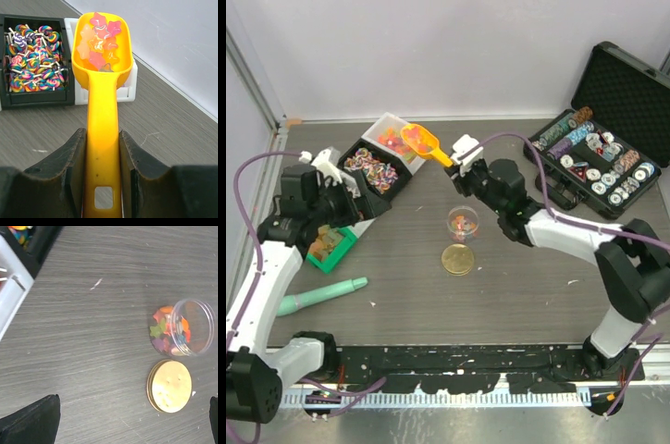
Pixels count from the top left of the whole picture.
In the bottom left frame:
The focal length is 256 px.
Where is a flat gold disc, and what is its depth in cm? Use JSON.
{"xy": [169, 385], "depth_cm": 40.0}
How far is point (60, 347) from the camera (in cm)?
31.5
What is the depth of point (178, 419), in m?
0.43
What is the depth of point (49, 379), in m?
0.31
